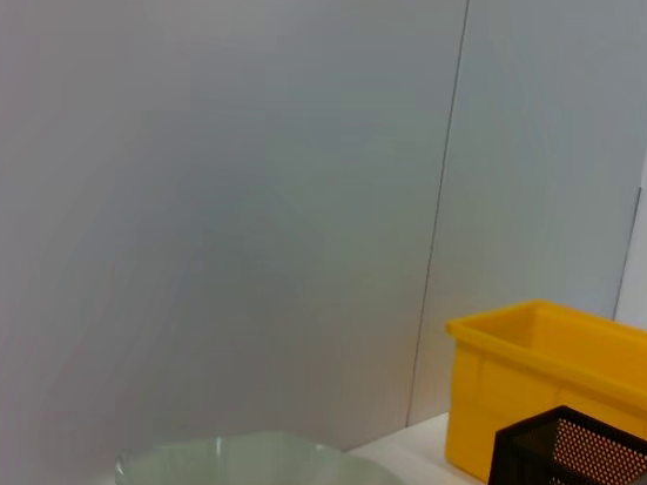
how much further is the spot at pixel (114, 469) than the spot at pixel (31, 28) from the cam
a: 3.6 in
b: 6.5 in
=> a
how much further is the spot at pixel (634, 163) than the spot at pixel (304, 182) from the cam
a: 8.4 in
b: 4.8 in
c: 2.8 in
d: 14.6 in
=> d
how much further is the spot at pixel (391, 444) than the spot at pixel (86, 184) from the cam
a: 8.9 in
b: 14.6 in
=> a
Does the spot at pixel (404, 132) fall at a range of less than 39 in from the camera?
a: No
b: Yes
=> b
